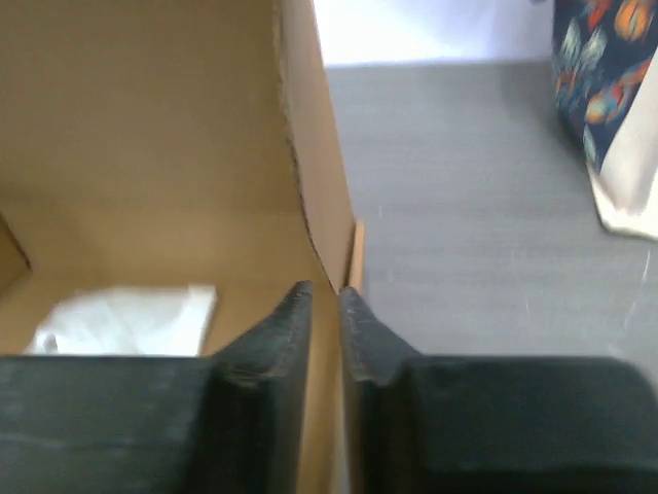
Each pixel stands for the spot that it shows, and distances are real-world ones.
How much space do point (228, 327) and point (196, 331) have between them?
20 mm

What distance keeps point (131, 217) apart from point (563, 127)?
0.395 meters

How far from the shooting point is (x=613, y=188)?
0.304 metres

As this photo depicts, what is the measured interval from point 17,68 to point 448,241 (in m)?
0.276

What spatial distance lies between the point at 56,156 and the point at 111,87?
0.063m

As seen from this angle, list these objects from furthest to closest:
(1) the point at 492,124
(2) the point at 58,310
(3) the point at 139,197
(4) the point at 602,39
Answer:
(1) the point at 492,124 > (4) the point at 602,39 > (2) the point at 58,310 > (3) the point at 139,197

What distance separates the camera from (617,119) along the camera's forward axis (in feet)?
0.980

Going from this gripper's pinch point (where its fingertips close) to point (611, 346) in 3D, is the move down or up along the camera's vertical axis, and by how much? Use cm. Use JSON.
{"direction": "down", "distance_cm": 4.3}

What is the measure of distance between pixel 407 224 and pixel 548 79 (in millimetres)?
287

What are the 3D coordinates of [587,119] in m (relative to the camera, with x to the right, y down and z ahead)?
(0.210, -0.103, 0.325)

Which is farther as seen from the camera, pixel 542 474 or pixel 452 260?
pixel 452 260

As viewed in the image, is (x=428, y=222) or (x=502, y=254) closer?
(x=502, y=254)

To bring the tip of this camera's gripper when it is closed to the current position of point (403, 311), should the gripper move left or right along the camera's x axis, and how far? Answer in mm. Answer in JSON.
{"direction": "right", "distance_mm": 51}

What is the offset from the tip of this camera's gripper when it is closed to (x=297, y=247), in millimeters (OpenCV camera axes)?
(-18, -17, 102)

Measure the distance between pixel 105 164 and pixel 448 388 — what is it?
0.780ft

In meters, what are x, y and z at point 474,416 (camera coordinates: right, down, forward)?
(0.011, 0.013, 0.032)

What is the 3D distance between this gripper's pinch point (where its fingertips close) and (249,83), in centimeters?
10.3

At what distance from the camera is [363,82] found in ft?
1.561

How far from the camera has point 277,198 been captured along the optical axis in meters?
0.227

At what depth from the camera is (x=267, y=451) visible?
0.062m

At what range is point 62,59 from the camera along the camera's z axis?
0.180 m

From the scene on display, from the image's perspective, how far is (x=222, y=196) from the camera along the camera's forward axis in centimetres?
23.0

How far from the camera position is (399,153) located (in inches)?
15.03

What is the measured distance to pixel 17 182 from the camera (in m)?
0.236

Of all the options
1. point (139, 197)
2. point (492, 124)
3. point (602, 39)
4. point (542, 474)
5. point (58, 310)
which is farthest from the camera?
point (492, 124)

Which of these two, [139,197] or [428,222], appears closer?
[139,197]

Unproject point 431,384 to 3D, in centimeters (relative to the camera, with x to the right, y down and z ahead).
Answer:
(0.8, 1.2, 3.4)
